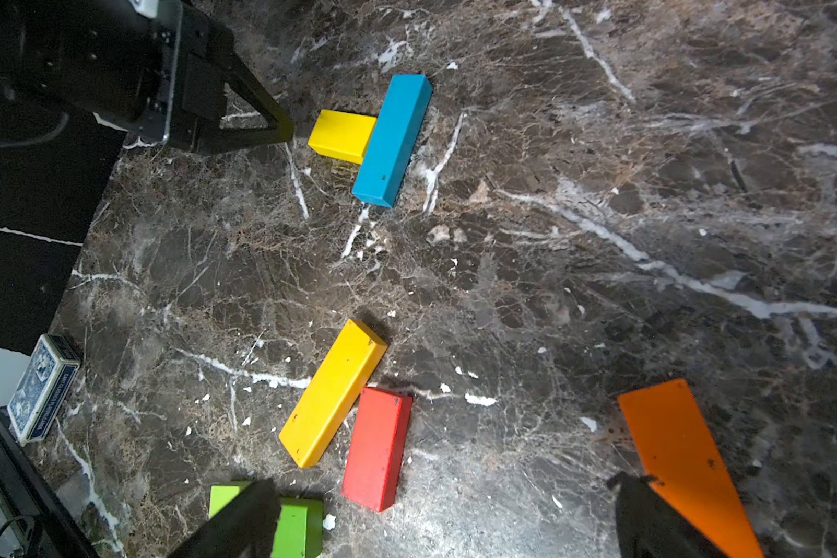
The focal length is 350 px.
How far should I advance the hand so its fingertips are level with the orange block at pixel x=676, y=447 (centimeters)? 5 cm.
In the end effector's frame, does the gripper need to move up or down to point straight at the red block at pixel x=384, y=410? Down.
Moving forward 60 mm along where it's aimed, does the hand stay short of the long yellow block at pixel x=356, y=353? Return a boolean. True
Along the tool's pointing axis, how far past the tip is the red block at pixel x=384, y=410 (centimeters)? 10 cm.
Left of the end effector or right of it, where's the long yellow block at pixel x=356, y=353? Left.
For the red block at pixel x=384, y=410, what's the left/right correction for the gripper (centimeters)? Left 3 cm.
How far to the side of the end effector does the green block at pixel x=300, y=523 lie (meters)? Left 0.09 m.
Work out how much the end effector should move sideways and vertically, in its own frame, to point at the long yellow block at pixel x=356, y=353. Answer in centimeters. Left 5 cm, down 4 cm.
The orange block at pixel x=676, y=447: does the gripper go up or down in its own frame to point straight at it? Down.
